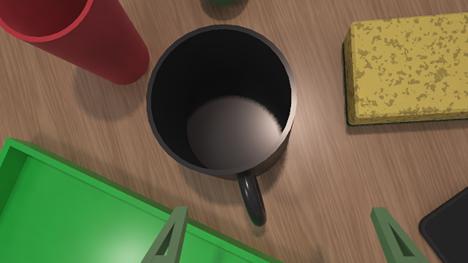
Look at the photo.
<question>Give the straight-line distance between the mug near <224, 106> and the tool tip.
[A] 82 millimeters [B] 764 millimeters [C] 364 millimeters [D] 173 millimeters</question>
<answer>D</answer>
<question>In the left-right direction, how far is the tray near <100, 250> from the fingers?
[A] 140 millimeters to the left [B] 140 millimeters to the right</question>
<answer>A</answer>
<question>From the jaws, how far left or right is the spot at <239, 81>?
[A] 21 millimeters to the left [B] 21 millimeters to the right</question>
<answer>A</answer>
<question>Say whether the arm needs to shift left or right to align with the sponge near <419, 69>.
[A] left [B] right</question>
<answer>B</answer>
<question>Need depth of the cup near <83, 41> from the camera.
[A] 749 millimeters [B] 1439 millimeters [C] 390 millimeters [D] 203 millimeters</question>
<answer>D</answer>
